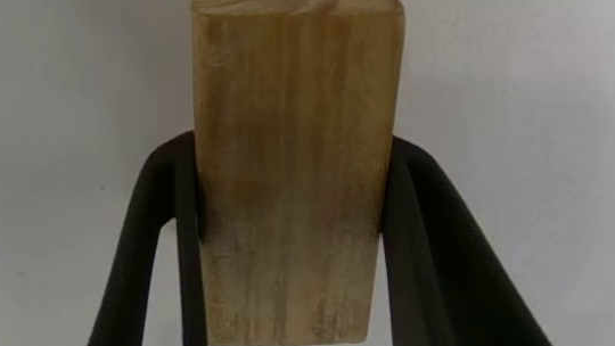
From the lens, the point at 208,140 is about 10.4 cm away.
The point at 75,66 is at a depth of 12.9 cm.
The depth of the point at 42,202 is 14.2 cm.
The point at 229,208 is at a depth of 10.9 cm.
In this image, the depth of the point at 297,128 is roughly 10.4 cm.
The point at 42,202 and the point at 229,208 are 5.3 cm apart.
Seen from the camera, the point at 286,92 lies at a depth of 10.1 cm.
